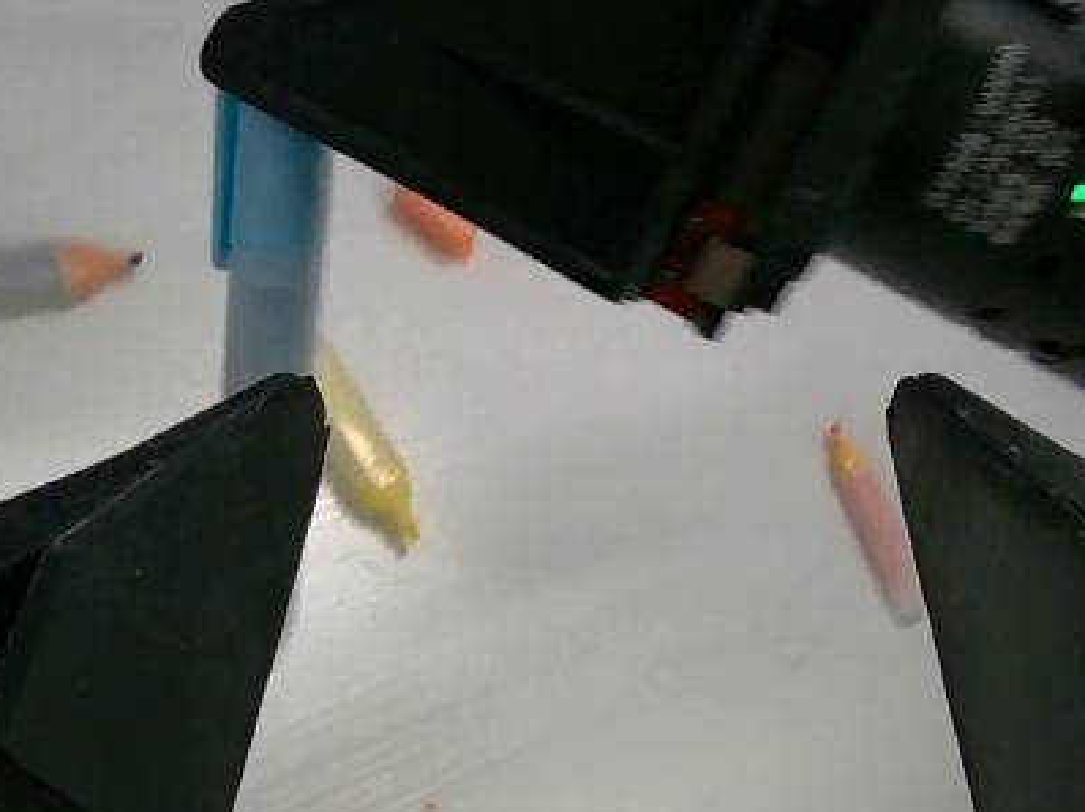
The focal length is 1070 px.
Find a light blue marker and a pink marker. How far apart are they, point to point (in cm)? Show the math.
Light blue marker: pixel (271, 167), depth ≈ 17.9 cm
Pink marker: pixel (860, 486), depth ≈ 54.8 cm
Gap in the image plane ≈ 21.4 cm
Depth gap = 54.8 - 17.9 = 36.9 cm
Straight-line distance = √(gap in the image plane² + depth gap²) = √(21.4² + 36.9²) = 42.7 cm
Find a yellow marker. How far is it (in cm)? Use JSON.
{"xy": [369, 472], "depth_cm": 40.0}
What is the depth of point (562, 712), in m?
0.400
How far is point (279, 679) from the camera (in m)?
0.352
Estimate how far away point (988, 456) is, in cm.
11.0
